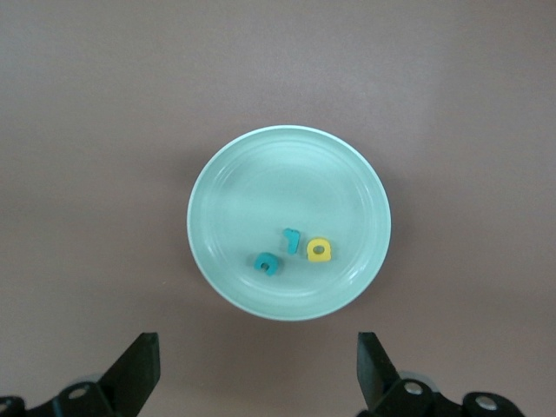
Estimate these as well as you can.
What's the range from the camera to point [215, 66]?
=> ~31.5 centimetres
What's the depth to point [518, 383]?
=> ~38.0 centimetres
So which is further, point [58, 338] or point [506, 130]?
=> point [58, 338]
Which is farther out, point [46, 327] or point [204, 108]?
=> point [46, 327]
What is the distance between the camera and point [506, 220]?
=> ~33.5 centimetres
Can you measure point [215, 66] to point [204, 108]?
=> ~4.0 centimetres
